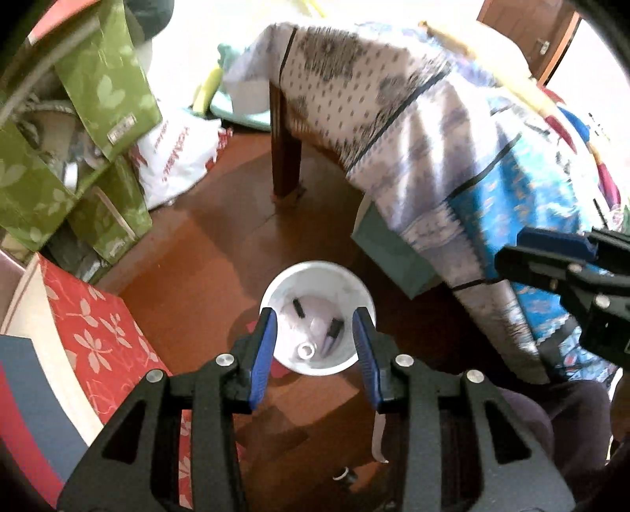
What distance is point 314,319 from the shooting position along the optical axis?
1.687 ft

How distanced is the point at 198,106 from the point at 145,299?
2.287ft

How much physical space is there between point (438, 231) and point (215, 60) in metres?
0.94

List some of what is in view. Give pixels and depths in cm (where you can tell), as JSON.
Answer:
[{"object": "wooden floor", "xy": [221, 252], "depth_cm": 59.2}, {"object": "white bin", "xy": [317, 317], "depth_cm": 51.5}, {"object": "table leg", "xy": [285, 157], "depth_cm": 51.3}, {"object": "small ring-like cap", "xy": [305, 350]}, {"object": "pen", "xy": [333, 333], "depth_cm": 50.5}]

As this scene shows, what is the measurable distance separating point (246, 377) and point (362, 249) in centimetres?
58.8

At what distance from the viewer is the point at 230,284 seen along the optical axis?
56.3 centimetres

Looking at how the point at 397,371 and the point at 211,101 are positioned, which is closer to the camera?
the point at 397,371

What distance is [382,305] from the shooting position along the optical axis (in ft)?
1.90

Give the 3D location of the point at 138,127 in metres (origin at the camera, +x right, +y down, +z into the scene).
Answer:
(-0.311, -0.223, 0.297)

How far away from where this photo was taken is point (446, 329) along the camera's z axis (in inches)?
22.30

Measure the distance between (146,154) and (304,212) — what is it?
495 mm

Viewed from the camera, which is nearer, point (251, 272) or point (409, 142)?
point (409, 142)

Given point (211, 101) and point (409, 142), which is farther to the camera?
point (211, 101)

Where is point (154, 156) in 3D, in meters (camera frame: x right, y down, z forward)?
(-0.444, -0.268, 0.520)

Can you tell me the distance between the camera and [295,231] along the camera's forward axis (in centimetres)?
63.8

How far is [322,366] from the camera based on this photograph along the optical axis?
0.39 metres

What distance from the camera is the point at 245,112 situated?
0.41 metres

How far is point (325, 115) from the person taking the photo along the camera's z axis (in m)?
0.29
